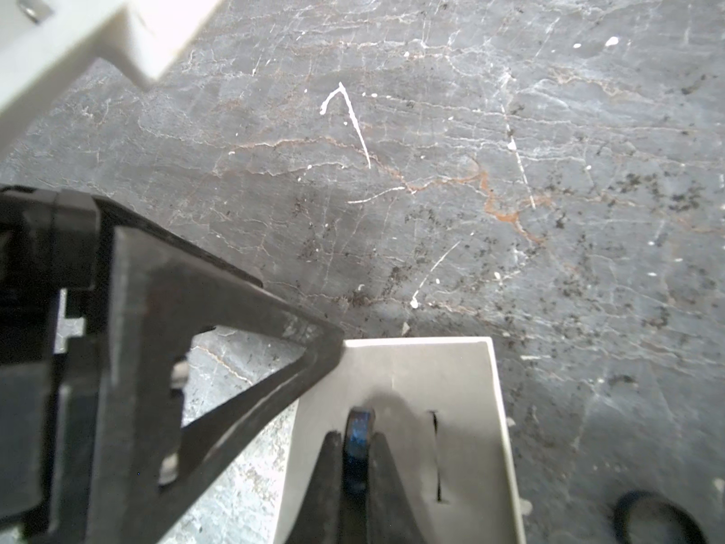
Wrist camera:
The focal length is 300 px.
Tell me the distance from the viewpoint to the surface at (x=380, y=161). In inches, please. 7.0in
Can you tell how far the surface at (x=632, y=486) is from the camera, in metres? 0.110m
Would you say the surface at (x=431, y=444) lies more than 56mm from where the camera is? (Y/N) Y
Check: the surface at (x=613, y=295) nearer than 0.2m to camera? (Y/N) Y
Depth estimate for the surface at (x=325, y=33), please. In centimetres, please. 22.3cm
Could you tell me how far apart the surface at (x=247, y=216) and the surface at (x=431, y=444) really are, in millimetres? 153mm
